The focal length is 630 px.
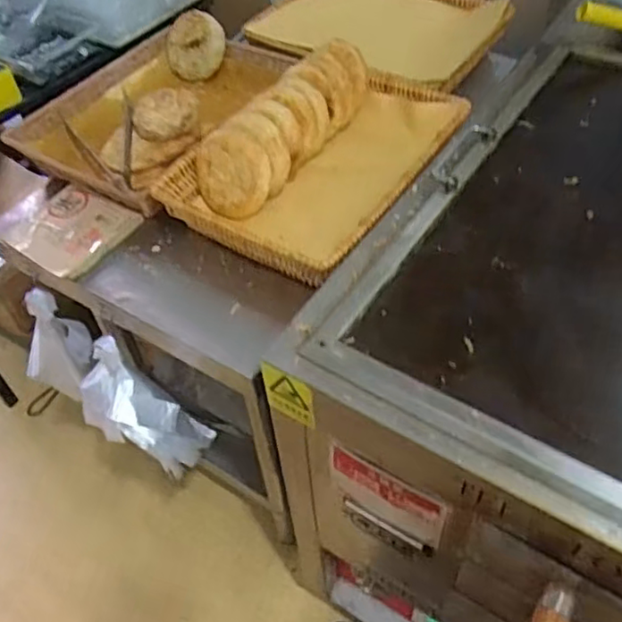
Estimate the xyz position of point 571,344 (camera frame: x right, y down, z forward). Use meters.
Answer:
(0.262, 0.034, 0.636)

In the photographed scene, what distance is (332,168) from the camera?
0.907 metres

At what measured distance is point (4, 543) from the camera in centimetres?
142.4

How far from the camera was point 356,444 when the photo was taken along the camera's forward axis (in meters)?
0.641

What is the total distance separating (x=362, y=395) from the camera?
59.7 centimetres

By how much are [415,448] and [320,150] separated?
48.4 cm

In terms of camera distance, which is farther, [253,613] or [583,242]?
[253,613]

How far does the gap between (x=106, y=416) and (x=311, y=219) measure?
39.6 centimetres

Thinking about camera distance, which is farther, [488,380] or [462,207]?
[462,207]

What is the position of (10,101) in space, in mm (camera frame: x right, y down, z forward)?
(-589, -411, 1240)

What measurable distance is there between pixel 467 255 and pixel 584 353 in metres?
0.162

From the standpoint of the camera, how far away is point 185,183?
33.87 inches

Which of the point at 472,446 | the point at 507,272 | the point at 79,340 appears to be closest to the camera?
the point at 472,446

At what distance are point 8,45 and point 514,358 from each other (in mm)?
1302

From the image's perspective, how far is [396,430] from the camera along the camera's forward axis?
0.586 metres

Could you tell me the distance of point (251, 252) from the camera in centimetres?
78.1

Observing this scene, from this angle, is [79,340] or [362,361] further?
[79,340]

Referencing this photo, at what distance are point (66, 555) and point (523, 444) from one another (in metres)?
1.176

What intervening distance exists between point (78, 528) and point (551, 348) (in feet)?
3.889

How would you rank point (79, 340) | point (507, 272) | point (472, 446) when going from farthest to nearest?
point (79, 340) > point (507, 272) > point (472, 446)

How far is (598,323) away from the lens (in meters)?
0.652

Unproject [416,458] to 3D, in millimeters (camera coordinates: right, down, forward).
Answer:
(99, 139, 599)

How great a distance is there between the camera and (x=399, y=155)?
0.909m
